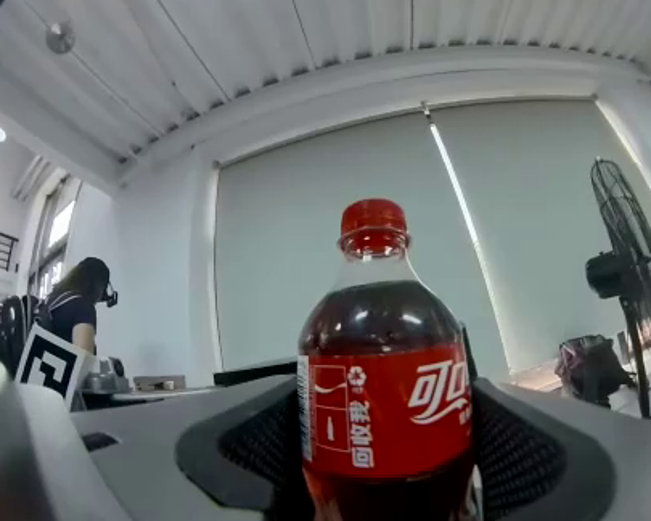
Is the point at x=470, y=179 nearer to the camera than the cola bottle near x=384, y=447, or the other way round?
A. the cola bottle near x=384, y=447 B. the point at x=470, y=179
A
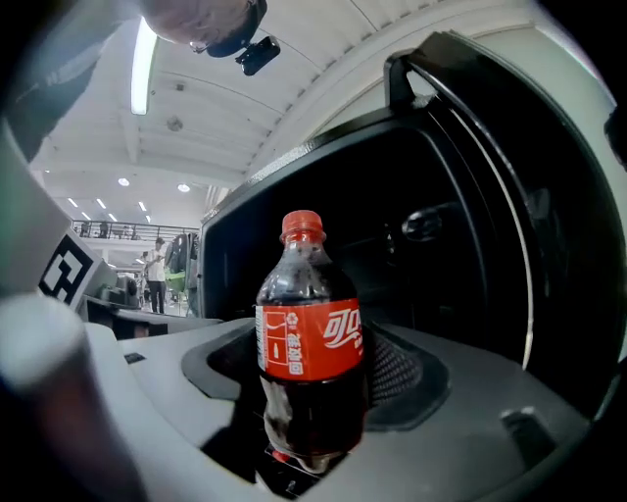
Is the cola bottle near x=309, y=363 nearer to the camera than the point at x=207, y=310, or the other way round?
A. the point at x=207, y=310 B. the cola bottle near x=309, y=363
B
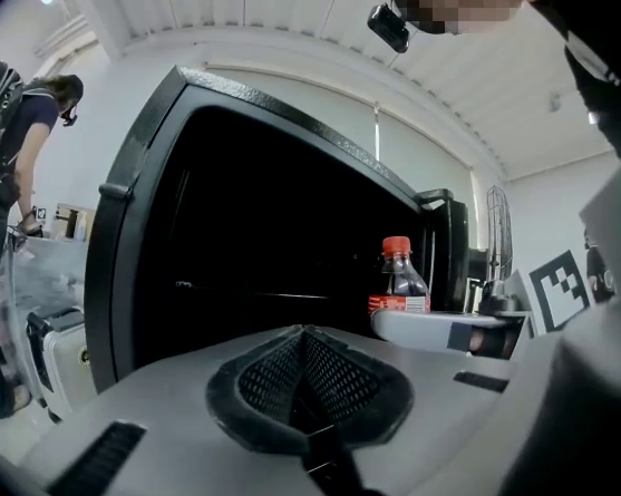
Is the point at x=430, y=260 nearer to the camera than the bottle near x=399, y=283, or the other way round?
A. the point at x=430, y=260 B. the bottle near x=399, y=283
B
